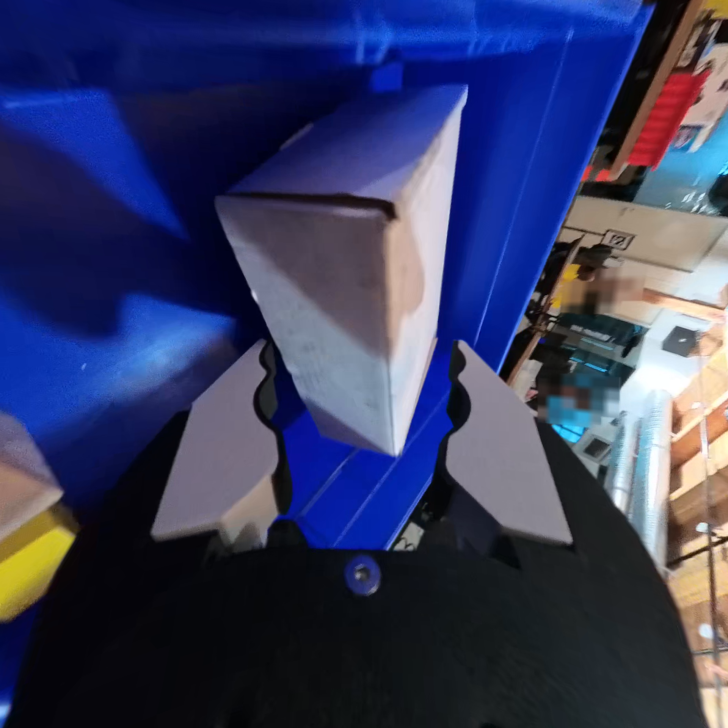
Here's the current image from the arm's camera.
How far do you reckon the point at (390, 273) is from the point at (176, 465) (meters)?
0.072 m
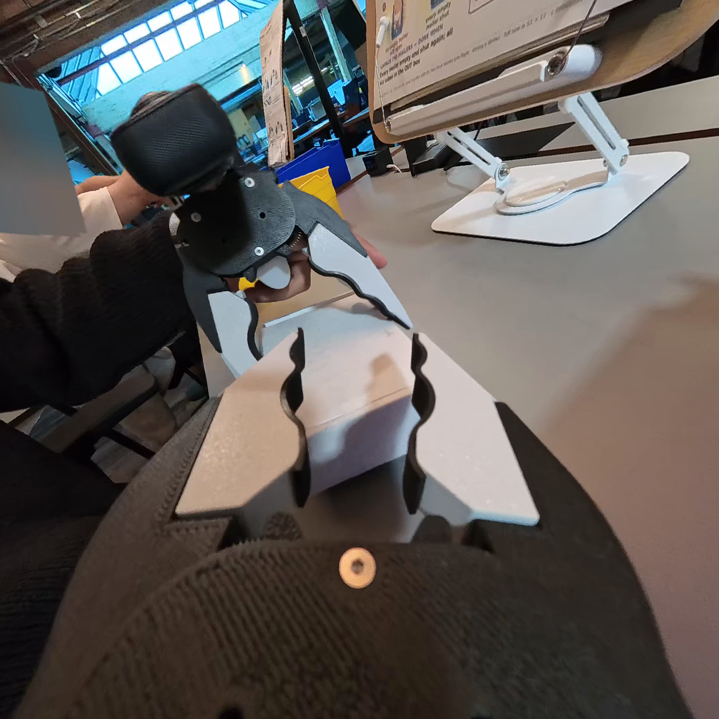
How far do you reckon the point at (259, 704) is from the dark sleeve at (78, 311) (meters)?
0.368 m
